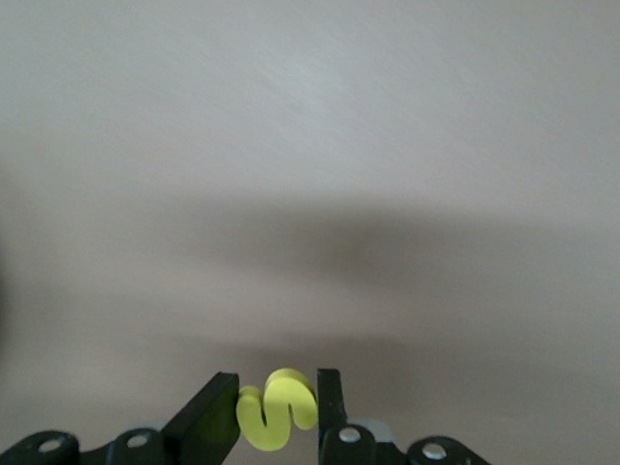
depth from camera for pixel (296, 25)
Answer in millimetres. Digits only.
209
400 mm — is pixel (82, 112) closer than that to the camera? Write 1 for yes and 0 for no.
1
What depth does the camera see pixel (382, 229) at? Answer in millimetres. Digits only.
221
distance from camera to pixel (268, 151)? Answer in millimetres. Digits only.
218
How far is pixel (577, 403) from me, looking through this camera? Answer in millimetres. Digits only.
229
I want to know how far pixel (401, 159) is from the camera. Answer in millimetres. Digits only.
216
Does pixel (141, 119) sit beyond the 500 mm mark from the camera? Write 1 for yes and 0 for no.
0
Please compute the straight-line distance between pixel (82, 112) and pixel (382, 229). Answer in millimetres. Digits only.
147
